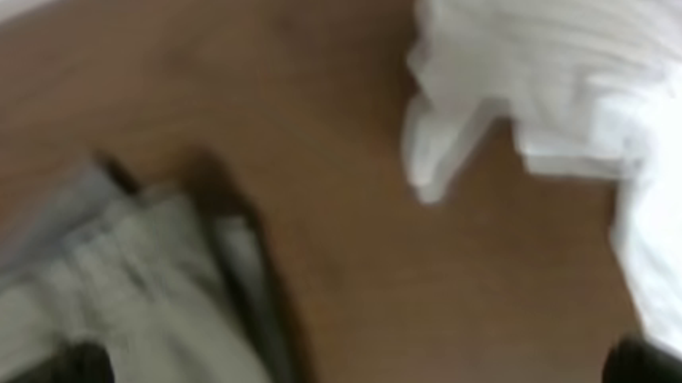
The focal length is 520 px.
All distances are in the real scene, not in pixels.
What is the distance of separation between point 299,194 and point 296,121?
4.9 cm

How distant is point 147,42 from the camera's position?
0.391m

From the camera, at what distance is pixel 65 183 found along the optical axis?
1.280 feet

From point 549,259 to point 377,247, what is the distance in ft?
0.320

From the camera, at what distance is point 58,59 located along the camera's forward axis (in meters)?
0.416

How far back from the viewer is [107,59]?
0.400 meters

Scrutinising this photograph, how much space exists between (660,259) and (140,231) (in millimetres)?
273

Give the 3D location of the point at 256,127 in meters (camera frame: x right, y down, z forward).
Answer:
(-0.056, -0.043, 0.350)

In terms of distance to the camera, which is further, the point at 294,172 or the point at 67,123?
the point at 67,123

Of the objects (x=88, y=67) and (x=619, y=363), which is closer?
(x=619, y=363)

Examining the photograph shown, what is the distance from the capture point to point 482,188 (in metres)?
0.298

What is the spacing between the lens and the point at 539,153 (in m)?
0.291

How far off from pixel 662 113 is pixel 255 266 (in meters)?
0.246

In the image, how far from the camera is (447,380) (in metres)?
0.286

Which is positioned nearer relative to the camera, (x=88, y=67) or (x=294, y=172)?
(x=294, y=172)

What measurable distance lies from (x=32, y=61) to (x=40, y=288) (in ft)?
0.761

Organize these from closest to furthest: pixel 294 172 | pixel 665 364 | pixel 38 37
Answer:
pixel 665 364 < pixel 294 172 < pixel 38 37

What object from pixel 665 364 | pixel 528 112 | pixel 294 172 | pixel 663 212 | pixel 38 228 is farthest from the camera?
pixel 38 228

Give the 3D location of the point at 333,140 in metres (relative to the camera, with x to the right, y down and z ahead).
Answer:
(-0.005, -0.033, 0.331)

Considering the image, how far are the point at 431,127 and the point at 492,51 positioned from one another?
0.059 m

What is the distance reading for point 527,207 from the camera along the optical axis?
28.8cm

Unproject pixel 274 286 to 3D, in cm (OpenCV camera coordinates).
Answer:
(-4.1, 5.9, 32.6)

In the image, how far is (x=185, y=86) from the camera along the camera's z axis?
37.3 centimetres
